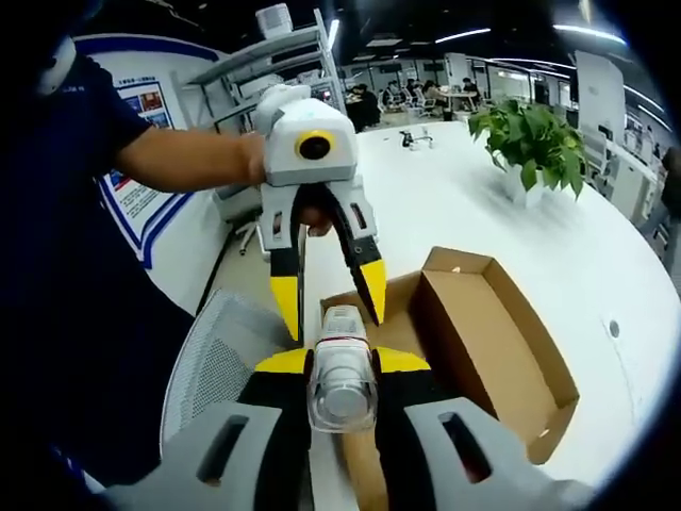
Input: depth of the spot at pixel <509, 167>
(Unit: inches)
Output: 18.2 in
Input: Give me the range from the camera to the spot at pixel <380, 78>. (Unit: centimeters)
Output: 468.3 cm
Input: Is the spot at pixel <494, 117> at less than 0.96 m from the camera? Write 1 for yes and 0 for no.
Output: 1
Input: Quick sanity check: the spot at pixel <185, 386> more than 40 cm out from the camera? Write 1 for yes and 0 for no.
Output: 0
